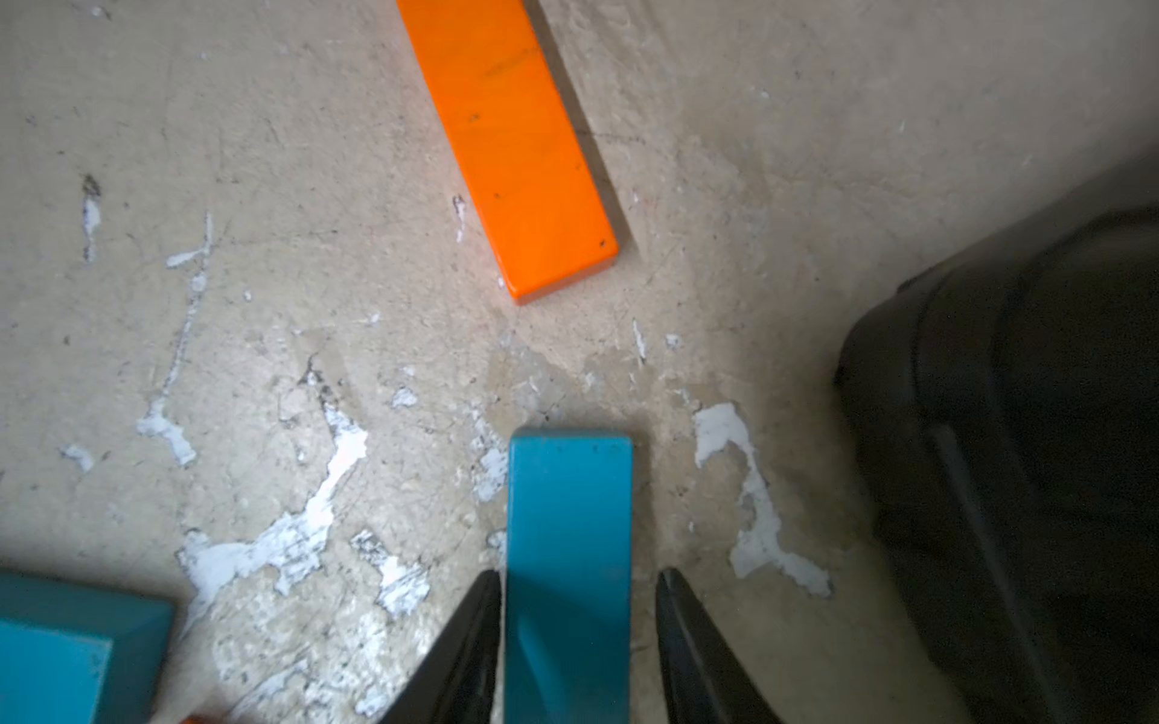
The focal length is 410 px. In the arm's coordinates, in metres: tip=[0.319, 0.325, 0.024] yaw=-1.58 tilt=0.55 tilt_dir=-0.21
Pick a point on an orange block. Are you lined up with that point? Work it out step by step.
Orange block: pixel (472, 38)
Spot straight below the gripper: (578, 593)
Error right in the image: about -0.026 m
Error up in the image: about 0.123 m
Image right, in the arm's axes = (cos(yaw), sin(yaw)) = (cos(-1.58), sin(-1.58)) = (-0.009, -1.000)
Image up, in the arm's axes = (-sin(yaw), cos(yaw)) = (1.000, -0.009)
Move = error right * image right + error up * image up = -0.026 * (-0.009, -1.000) + 0.123 * (1.000, -0.009) = (0.123, 0.025) m
Target = tip + move = (0.319, 0.325) + (0.123, 0.025) = (0.442, 0.350) m
Distance to move = sqrt(0.123^2 + 0.025^2) = 0.126 m
Lined up (within 0.02 m)? 0.126 >= 0.02, so no
